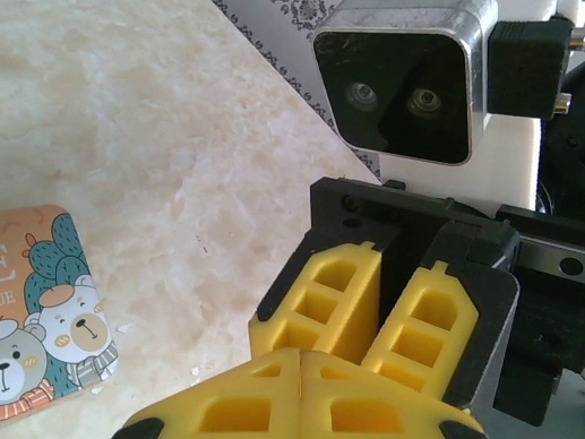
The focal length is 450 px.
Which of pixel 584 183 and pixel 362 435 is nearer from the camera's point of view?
pixel 362 435

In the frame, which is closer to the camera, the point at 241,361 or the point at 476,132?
the point at 476,132

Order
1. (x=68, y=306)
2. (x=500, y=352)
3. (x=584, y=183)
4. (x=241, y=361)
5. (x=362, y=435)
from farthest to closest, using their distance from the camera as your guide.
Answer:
1. (x=241, y=361)
2. (x=68, y=306)
3. (x=584, y=183)
4. (x=500, y=352)
5. (x=362, y=435)

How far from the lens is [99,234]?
0.40 m

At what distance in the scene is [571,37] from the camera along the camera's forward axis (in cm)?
10.3

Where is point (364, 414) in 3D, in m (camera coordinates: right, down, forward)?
(0.012, 0.032, 0.073)

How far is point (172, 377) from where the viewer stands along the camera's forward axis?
1.252ft

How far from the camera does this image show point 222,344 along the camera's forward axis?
0.42 metres

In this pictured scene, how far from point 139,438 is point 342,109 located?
0.328 feet

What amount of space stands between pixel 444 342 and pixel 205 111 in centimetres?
49.7

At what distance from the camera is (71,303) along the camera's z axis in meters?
0.29

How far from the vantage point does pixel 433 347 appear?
0.11m

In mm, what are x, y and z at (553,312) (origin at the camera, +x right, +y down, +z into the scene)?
(80, 29, 135)

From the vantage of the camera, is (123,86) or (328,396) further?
(123,86)

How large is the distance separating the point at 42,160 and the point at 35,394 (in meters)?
0.23

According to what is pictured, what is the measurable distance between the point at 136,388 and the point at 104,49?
0.37 metres

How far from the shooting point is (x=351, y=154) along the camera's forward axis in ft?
2.26

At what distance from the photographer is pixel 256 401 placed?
7.2cm

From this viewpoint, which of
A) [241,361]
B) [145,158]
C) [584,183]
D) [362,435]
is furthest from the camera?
[145,158]

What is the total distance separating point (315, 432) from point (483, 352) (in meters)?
0.06

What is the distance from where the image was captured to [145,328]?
1.274ft

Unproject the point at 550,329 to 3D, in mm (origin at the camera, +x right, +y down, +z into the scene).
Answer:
(80, 34, 136)

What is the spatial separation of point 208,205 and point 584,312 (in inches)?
15.82
